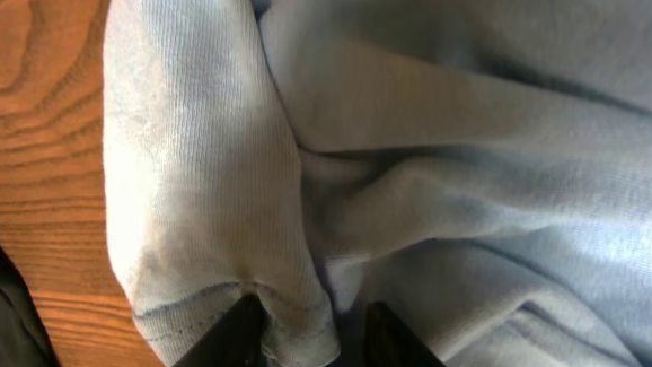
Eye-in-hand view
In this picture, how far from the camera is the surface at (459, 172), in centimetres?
9.5
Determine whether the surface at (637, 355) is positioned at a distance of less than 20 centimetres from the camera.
Yes
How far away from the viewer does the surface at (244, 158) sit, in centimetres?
10.0
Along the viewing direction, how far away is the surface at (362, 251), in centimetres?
10.4
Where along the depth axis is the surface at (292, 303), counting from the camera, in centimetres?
10.4
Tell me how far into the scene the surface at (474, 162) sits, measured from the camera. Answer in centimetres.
9.4
